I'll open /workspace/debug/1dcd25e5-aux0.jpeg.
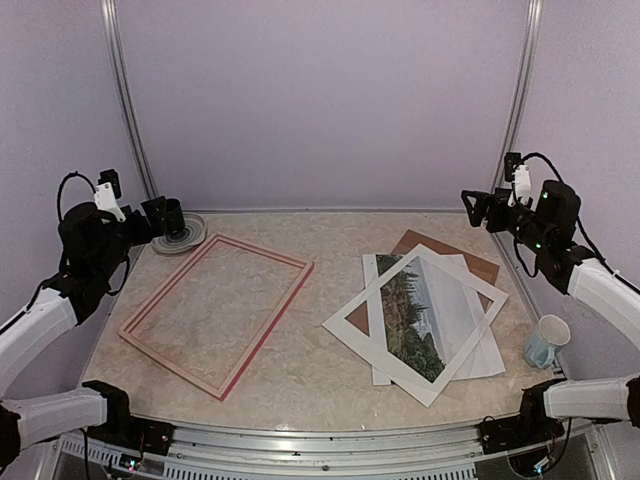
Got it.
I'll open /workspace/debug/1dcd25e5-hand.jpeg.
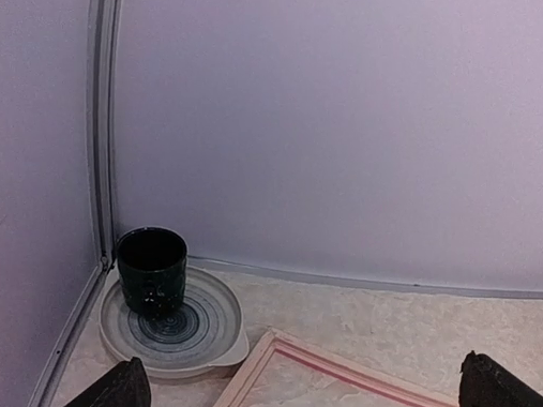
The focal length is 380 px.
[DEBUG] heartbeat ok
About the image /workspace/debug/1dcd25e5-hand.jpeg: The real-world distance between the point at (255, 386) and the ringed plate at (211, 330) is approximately 9.1 cm.
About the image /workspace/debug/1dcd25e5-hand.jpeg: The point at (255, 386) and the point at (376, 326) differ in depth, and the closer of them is the point at (255, 386).
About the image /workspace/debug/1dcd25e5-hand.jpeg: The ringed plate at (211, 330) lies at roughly 45.8 cm from the camera.
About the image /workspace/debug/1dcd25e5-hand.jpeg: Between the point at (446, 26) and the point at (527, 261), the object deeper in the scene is the point at (527, 261).
